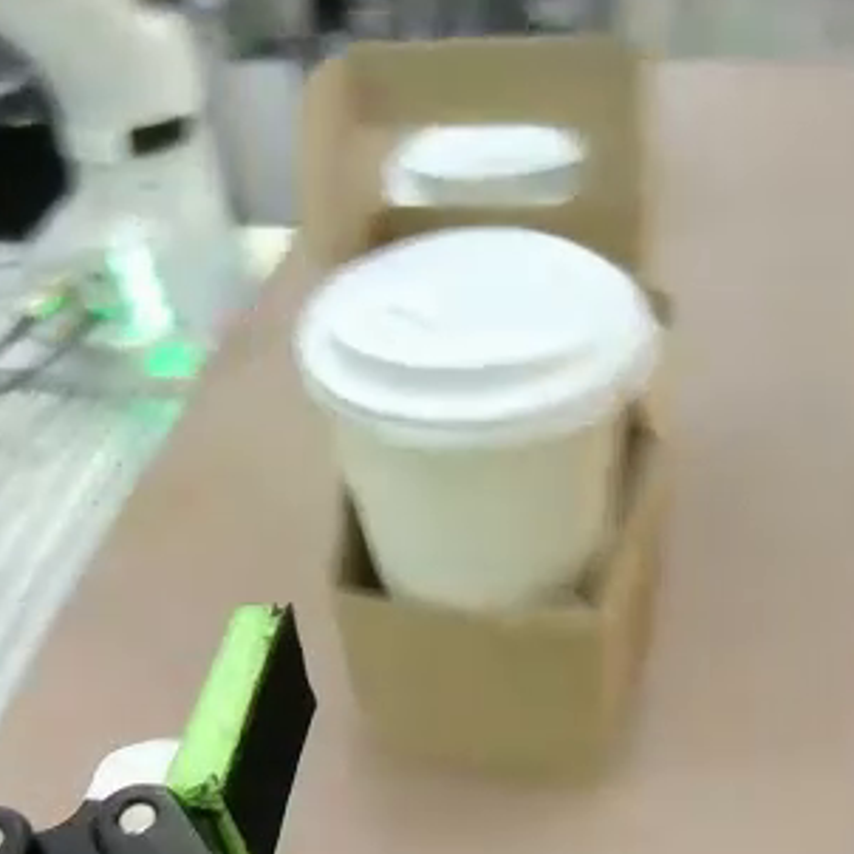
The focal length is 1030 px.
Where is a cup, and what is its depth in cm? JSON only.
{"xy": [476, 360], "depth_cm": 24.2}
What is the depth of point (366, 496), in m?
0.272
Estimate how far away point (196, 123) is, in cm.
77.2
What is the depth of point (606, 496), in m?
0.292
